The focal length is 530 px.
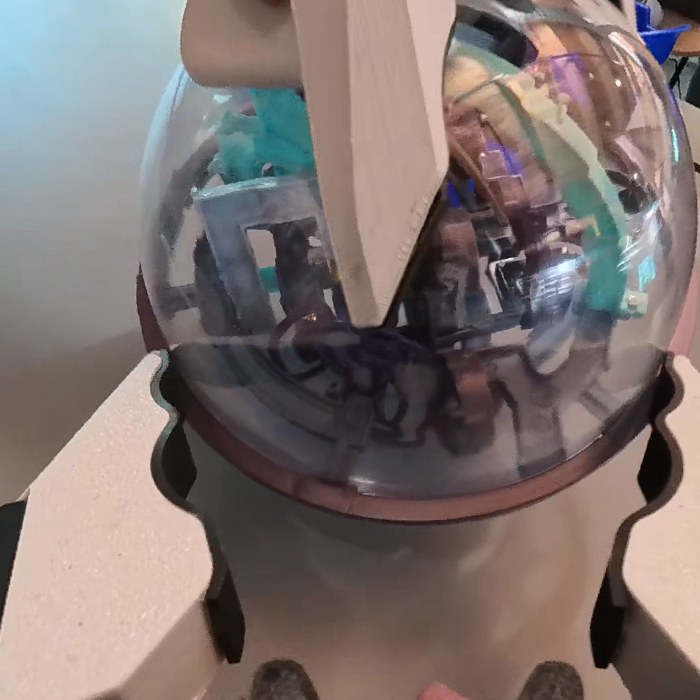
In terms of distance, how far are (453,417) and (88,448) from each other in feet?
0.22

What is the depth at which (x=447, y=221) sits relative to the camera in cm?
10.3

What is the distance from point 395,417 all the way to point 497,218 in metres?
0.04

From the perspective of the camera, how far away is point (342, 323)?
108 mm

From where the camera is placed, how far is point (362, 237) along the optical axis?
0.08m

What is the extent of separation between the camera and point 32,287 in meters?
0.25

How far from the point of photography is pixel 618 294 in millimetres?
108

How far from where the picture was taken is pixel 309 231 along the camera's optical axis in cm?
10.9

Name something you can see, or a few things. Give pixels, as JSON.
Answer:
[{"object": "dark purple equator ring", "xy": [401, 506]}]

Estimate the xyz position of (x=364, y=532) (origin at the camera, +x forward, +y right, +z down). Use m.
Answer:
(0.185, 0.007, 0.066)

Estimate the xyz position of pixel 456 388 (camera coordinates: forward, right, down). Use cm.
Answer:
(10.6, 2.3, 0.8)

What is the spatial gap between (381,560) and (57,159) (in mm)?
275

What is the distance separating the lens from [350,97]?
0.260ft

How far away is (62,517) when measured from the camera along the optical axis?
8.3cm
